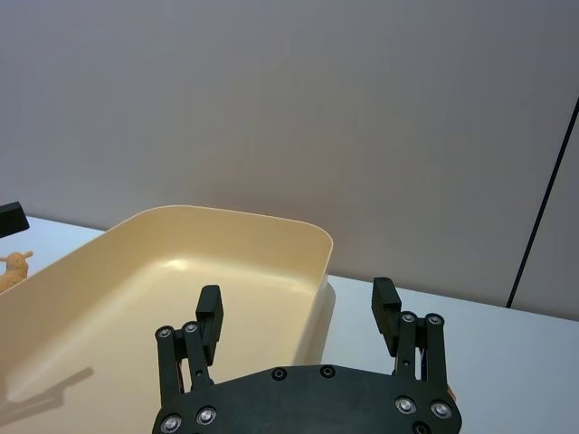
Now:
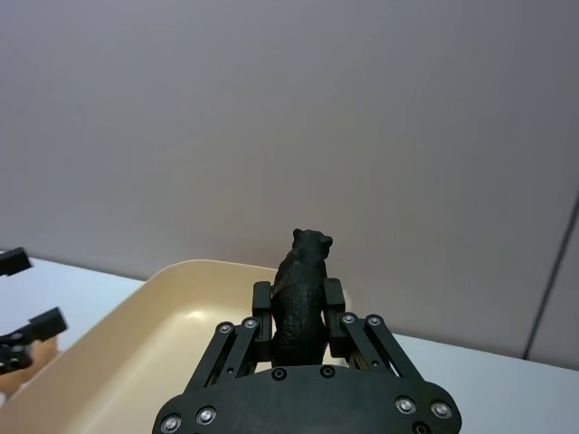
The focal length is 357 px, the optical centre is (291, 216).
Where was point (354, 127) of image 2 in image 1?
[340, 58]
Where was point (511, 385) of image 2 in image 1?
[496, 331]
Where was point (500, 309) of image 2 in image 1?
[486, 255]
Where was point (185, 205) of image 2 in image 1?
[163, 150]
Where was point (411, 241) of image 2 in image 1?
[397, 184]
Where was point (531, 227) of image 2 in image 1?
[519, 165]
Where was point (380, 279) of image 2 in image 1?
[365, 226]
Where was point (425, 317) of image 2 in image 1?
[410, 267]
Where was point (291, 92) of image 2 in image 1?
[276, 21]
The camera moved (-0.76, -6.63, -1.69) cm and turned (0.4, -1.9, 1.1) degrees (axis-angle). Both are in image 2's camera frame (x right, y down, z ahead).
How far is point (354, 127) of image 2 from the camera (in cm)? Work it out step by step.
In image 1: (340, 58)
Lens distortion: small
With the camera's turn undone = (340, 58) rotated by (-0.4, 1.9, -1.1) degrees = (349, 59)
Disparity in y = 59 - 127 = -68 px
Pixels from centre = 59 - 216 = -157 px
Depth = (focal length · move down - pixels from centre · move ahead) / disparity = (357 · (-6.63) - (-157) · (-1.69)) / (-68) = (-2366.91 - 265.33) / (-68) = -2632.24 / (-68) = 38.7 cm
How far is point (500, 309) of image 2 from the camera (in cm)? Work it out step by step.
In image 1: (486, 255)
Lens distortion: small
With the camera's turn undone = (486, 255) rotated by (-0.4, 1.9, -1.1) degrees = (503, 254)
Disparity in y = 254 - 309 = -55 px
Pixels from centre = 254 - 216 = 38 px
Depth = (focal length · move down - pixels from centre · move ahead) / disparity = (357 · (-6.63) - 38 · (-1.69)) / (-55) = (-2366.91 - (-64.22)) / (-55) = -2302.69 / (-55) = 41.9 cm
